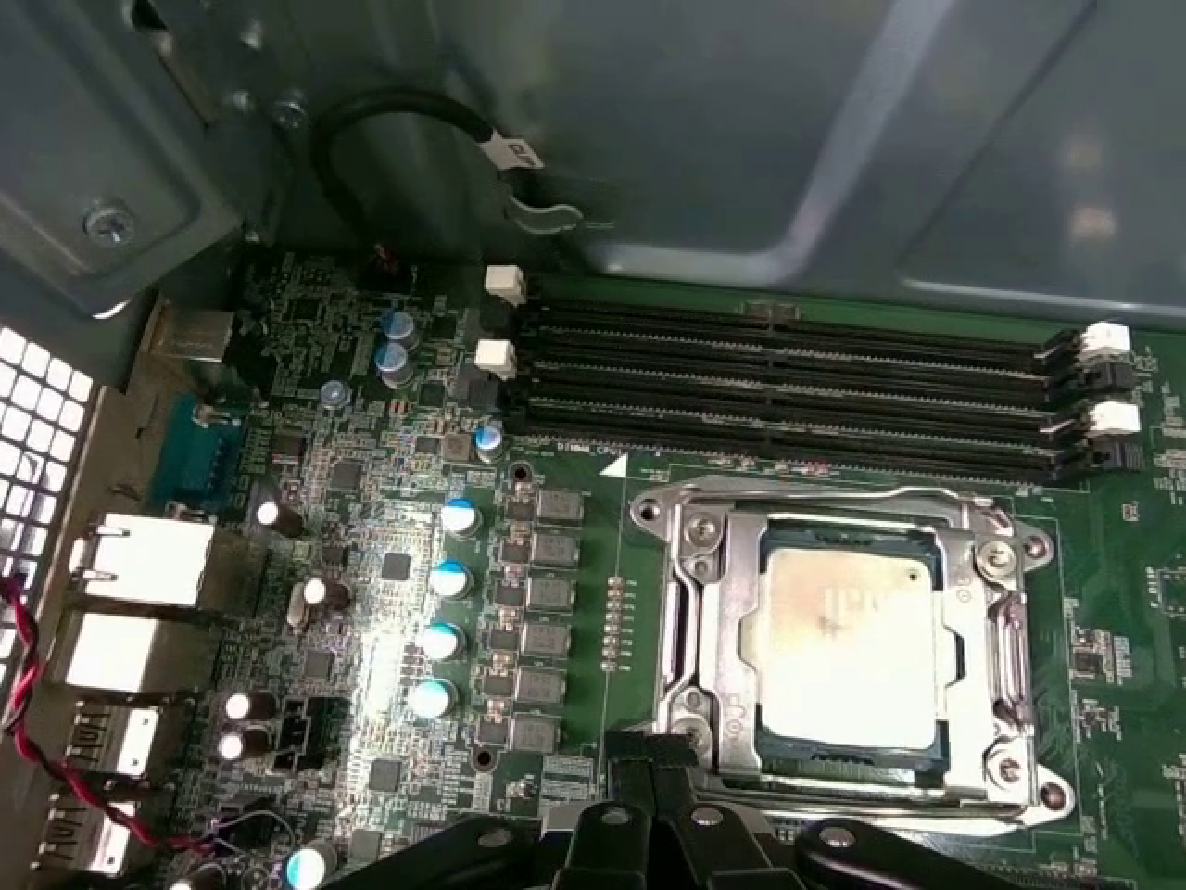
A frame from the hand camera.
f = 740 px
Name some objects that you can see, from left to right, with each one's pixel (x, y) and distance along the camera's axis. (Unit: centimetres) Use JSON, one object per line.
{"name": "metal screw", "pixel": [112, 225], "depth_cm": 12.3}
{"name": "metal screw", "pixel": [290, 112], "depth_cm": 14.7}
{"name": "black cable", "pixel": [351, 112], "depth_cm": 14.3}
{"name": "green motherboard", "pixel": [358, 473], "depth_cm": 18.1}
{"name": "blue-topped capacitor", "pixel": [393, 364], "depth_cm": 18.1}
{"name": "blue-topped capacitor", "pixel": [401, 329], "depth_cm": 18.3}
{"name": "blue-topped capacitor", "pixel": [440, 640], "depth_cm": 16.2}
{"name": "blue-topped capacitor", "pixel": [449, 579], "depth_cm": 16.5}
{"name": "blue-topped capacitor", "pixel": [460, 518], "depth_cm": 17.0}
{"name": "blue-topped capacitor", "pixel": [490, 445], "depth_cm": 17.4}
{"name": "metal screw", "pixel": [495, 839], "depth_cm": 9.9}
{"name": "black RAM slot", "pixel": [621, 390], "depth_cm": 18.5}
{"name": "black RAM slot", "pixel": [629, 321], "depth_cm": 18.9}
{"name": "black RAM slot", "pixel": [684, 360], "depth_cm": 18.6}
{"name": "metal screw", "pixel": [705, 816], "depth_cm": 10.5}
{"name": "metal screw", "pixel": [834, 837], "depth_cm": 10.0}
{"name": "black RAM slot", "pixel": [870, 451], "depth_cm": 18.2}
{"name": "metal screw", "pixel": [997, 559], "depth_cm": 17.2}

